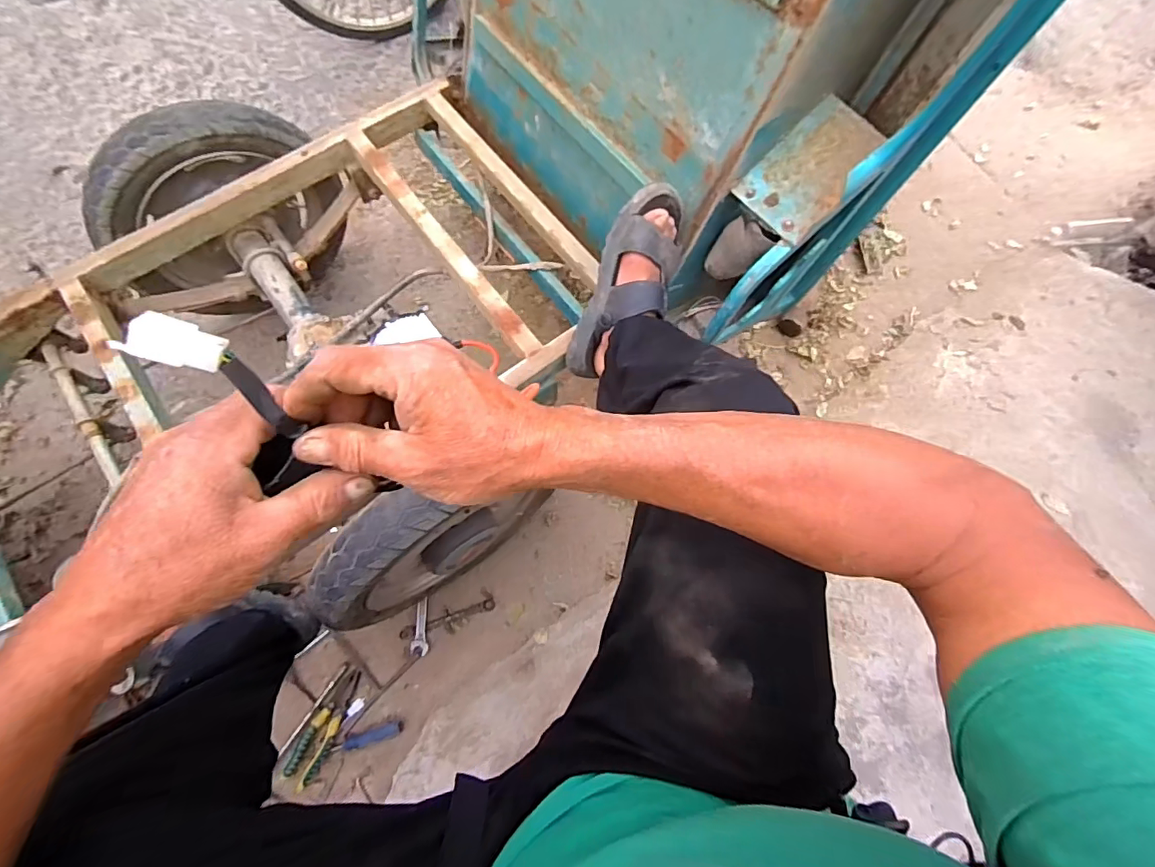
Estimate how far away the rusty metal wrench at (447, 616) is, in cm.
99.9
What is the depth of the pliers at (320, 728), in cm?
91.0
